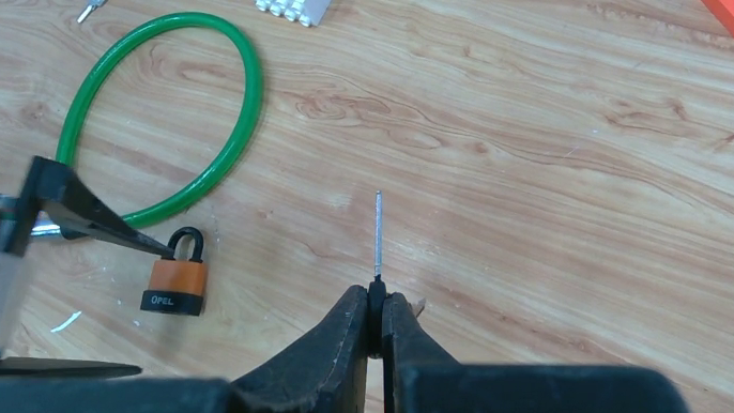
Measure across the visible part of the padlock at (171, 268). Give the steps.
True size ≈ 4.2 cm
Edges: (153, 266), (206, 274)
Size in pixels = sqrt((206 - 153)^2 + (274 - 266)^2) = 54 px
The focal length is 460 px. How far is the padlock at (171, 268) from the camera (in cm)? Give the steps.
Depth = focal length * true size / size in pixels = 460 * 4.2 / 54 = 35.8 cm
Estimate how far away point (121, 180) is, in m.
0.414
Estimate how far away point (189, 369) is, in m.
0.366
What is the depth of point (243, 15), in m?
0.421
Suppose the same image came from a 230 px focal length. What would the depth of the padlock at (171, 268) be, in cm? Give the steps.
Depth = focal length * true size / size in pixels = 230 * 4.2 / 54 = 17.9 cm
